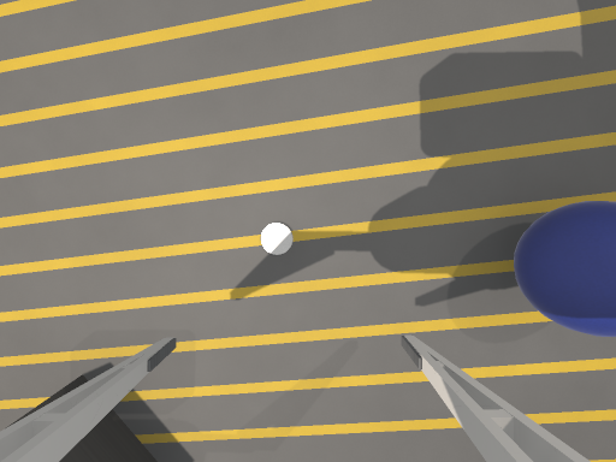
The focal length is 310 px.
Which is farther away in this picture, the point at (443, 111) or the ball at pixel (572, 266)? the point at (443, 111)
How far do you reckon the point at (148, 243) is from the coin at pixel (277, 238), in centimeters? 7.7 cm
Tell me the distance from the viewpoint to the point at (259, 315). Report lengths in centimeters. 17.9 cm
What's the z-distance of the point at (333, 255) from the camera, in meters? 0.171 m
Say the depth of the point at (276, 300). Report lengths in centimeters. 17.7 cm
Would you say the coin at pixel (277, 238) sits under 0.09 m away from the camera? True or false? false
